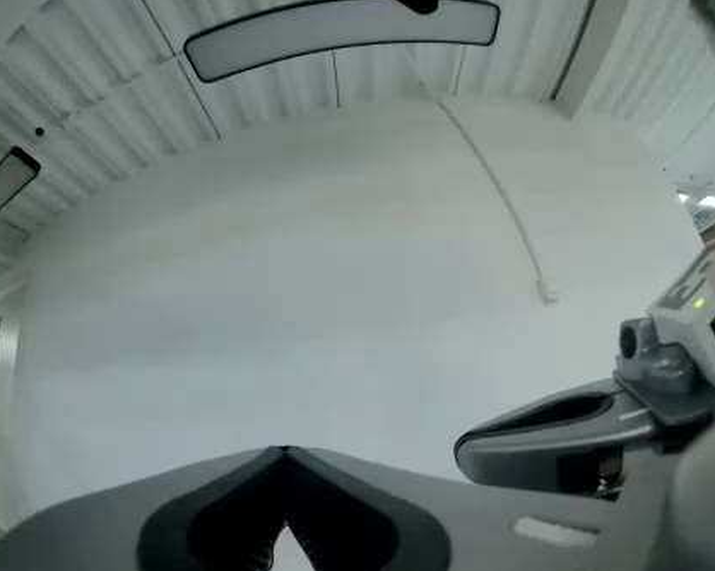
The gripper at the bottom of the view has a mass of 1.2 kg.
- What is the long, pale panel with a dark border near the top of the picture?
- A hanging ceiling light
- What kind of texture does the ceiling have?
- The ceiling has a ribbed, corrugated texture with parallel ridges.
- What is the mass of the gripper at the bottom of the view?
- 1.2 kg
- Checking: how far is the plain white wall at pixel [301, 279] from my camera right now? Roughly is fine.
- 93 cm.
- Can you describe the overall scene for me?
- The camera looks up at a large, mostly bare indoor surface beneath a high ceiling. Parts of grey and black robotic equipment fill the bottom and right edges of the view.
